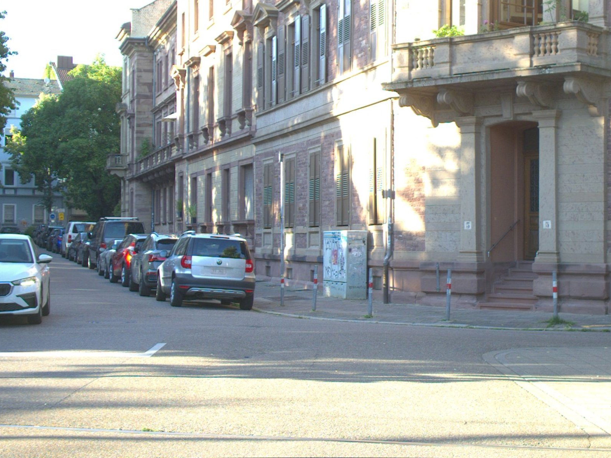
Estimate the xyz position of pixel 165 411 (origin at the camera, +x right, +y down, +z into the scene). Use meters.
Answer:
(-1.20, 1.55, 11.18)

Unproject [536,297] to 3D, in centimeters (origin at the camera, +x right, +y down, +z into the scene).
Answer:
(478, 140, 2704)

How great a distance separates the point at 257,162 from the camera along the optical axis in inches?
1741

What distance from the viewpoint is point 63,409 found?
1121 centimetres

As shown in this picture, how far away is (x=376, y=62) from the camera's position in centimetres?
3137

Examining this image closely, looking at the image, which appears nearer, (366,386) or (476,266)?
(366,386)

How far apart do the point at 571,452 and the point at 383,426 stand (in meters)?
1.64

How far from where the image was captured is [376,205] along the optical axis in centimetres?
3124

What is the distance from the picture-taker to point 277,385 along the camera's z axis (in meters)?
13.0

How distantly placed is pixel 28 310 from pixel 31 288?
358 mm

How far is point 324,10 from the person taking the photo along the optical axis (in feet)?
119

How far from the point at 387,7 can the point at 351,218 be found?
5580mm

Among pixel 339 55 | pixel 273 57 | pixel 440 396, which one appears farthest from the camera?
pixel 273 57

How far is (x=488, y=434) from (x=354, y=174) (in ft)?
76.4

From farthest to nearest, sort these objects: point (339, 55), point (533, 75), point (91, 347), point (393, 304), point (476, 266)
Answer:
point (339, 55)
point (393, 304)
point (476, 266)
point (533, 75)
point (91, 347)

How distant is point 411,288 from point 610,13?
7.44m

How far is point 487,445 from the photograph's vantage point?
9355 millimetres

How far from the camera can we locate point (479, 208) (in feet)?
90.0

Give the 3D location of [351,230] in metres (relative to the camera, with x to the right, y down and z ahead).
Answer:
(1.17, 0.05, 33.34)

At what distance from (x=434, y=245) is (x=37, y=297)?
34.7 feet

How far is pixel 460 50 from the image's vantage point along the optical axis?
26.7m

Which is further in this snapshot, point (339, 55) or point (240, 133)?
point (240, 133)
